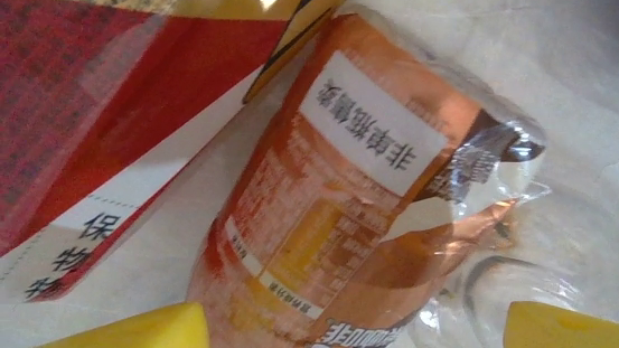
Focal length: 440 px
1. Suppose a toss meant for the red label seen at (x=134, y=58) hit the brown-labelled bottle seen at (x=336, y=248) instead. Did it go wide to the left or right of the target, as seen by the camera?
right
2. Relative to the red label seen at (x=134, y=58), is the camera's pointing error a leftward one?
no
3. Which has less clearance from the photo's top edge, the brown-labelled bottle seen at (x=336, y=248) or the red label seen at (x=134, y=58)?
the red label
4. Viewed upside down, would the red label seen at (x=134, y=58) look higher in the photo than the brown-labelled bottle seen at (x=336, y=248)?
no
